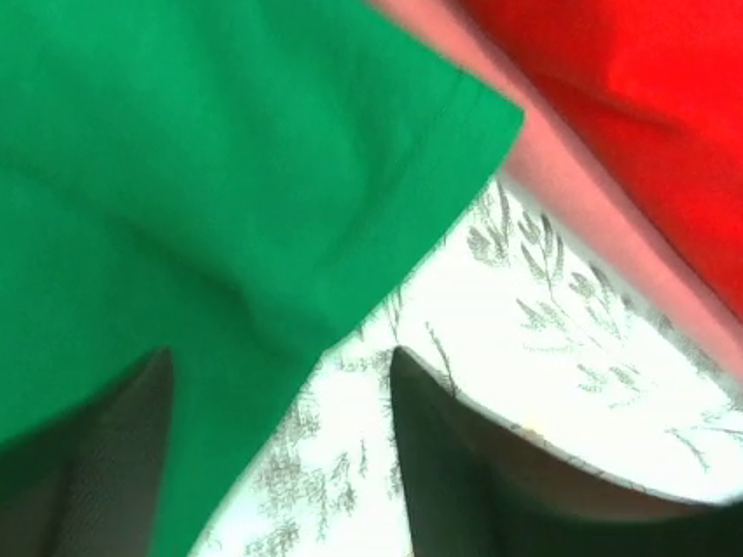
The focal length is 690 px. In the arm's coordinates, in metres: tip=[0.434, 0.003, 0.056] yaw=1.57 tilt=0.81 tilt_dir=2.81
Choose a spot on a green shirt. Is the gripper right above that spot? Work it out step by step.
Green shirt: at (62, 126)
Going straight down, the gripper lands at: (236, 328)
Gap right in the image ≈ -0.043 m
Gap up in the image ≈ 0.051 m
Image right, in the arm's axes = (cos(yaw), sin(yaw)) = (cos(1.57), sin(1.57)) = (0.001, 1.000)
Image up, in the arm's axes = (-sin(yaw), cos(yaw)) = (-1.000, 0.001)
Move = gap right × image right + gap up × image up = -0.043 × (0.001, 1.000) + 0.051 × (-1.000, 0.001) = (-0.051, -0.043) m
New position = tip + move = (0.434, 0.003) + (-0.051, -0.043) = (0.383, -0.040) m
Length of the move = √((-0.051)² + (-0.043)²) = 0.067 m
Lined up (within 0.02 m)? 0.067 ≥ 0.02, so no
